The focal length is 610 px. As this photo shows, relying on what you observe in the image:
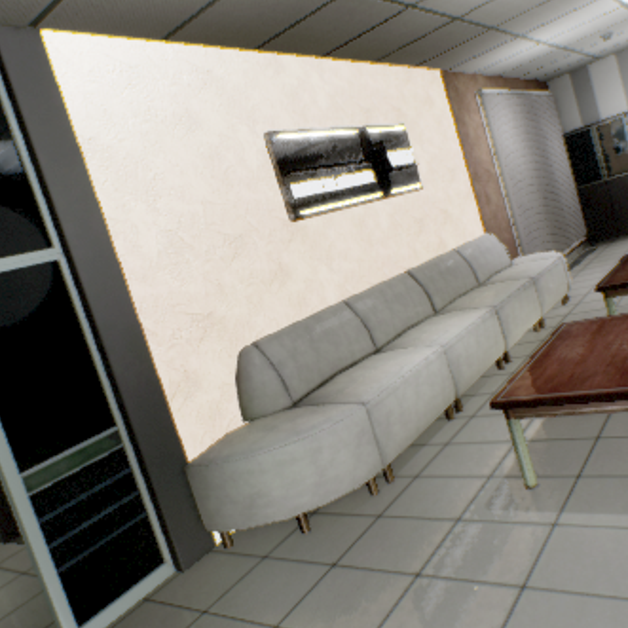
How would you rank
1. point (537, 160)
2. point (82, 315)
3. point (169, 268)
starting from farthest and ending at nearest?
point (537, 160) → point (169, 268) → point (82, 315)

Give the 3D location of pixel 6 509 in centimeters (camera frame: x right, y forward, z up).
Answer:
(-267, 512, -170)

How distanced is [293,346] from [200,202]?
1.23 metres

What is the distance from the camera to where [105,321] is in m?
3.47

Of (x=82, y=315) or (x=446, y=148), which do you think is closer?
(x=82, y=315)

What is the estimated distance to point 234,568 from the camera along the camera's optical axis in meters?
3.46

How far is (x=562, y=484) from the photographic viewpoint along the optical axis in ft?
10.9

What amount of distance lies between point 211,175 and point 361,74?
278 centimetres

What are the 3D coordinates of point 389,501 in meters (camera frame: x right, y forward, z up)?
(0.46, 3.72, -1.15)

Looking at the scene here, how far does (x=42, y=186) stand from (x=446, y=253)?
15.4 ft

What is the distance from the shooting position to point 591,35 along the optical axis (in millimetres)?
8906

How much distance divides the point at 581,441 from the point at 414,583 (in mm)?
1583

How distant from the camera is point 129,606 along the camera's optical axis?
336 centimetres

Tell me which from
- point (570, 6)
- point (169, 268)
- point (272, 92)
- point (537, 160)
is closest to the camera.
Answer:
point (169, 268)

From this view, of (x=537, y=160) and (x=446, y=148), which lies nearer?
(x=446, y=148)

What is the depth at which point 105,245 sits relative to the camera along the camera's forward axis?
357cm

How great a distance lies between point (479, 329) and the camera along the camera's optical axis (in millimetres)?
5352

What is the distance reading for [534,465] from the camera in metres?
3.64

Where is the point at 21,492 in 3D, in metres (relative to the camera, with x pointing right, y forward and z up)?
(-1.49, 3.01, -0.91)

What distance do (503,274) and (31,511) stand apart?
5783 mm

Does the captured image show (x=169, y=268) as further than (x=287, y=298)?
No

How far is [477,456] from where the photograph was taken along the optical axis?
4006 millimetres

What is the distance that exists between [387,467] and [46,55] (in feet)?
10.7
